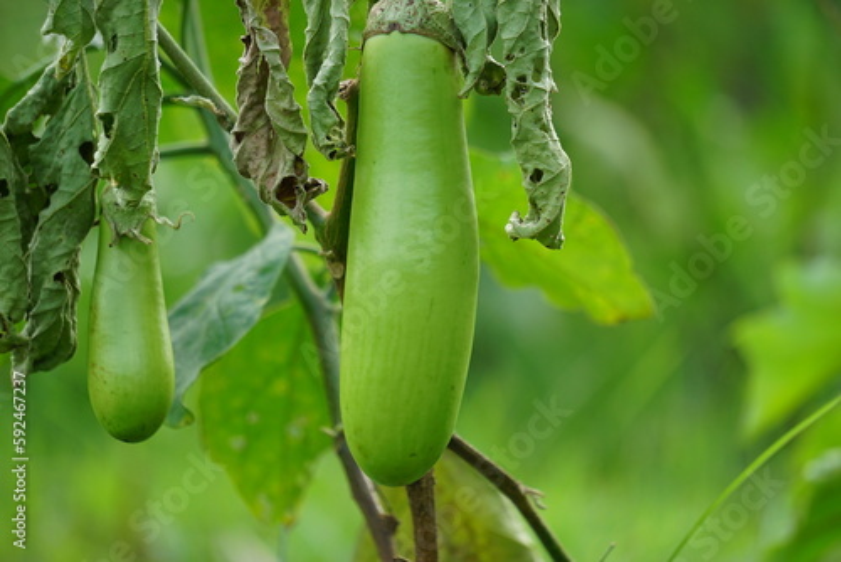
Prompt: How long would the large green eggplant at [407, 261] be if I held it up to a ruler? Use centimetres.
Response: around 17.5 centimetres

Prompt: How far does the camera sit from the large green eggplant at [407, 261]? Use centimetres.
Response: Maybe 70.4 centimetres.

Prompt: how wide is the large green eggplant at [407, 261], more than 7 centimetres?
Response: no

